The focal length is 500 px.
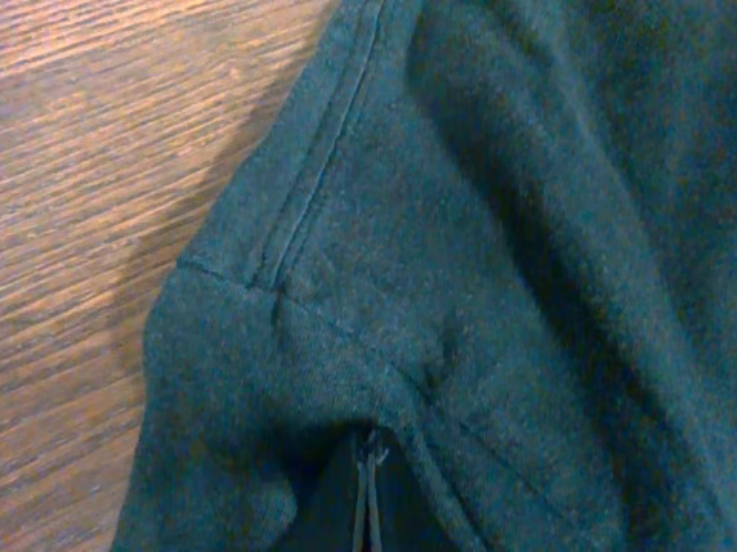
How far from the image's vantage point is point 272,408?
9.8 cm

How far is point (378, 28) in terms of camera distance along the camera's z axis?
0.12m

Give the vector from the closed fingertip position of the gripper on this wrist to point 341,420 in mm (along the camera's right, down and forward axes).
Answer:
(-5, -5, 4)

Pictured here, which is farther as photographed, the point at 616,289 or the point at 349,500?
the point at 616,289

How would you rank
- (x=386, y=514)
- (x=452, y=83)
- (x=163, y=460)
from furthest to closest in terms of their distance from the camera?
(x=452, y=83) → (x=163, y=460) → (x=386, y=514)

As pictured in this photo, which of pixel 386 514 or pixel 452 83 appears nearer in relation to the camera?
pixel 386 514

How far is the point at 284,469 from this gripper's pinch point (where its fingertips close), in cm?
1.7

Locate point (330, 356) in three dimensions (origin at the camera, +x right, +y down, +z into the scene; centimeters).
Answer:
(-0.8, 1.6, 10.2)

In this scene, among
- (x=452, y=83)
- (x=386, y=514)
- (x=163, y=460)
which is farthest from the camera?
(x=452, y=83)

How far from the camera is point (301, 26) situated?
0.12 meters

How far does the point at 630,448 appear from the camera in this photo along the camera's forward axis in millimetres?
105

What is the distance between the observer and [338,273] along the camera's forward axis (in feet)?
0.36

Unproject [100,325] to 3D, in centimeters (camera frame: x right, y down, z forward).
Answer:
(-5.5, 1.0, 10.2)

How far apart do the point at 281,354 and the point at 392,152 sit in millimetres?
53

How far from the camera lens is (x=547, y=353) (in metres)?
0.11

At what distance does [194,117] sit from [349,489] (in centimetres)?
8.7

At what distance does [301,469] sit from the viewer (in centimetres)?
9.9

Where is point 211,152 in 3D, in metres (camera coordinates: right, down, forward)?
(-0.035, -0.028, 0.112)

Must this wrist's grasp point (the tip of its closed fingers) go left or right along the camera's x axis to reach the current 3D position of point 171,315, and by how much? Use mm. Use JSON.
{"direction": "left", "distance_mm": 40}

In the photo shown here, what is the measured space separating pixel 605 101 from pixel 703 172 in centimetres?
3.0

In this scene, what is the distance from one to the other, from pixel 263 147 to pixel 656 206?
94mm

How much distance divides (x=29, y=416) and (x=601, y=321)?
0.12 m

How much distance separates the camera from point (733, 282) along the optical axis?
117 mm

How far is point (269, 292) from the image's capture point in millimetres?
106

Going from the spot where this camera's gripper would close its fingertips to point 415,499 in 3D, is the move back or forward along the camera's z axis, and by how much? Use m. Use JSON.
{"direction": "back", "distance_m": 0.029}
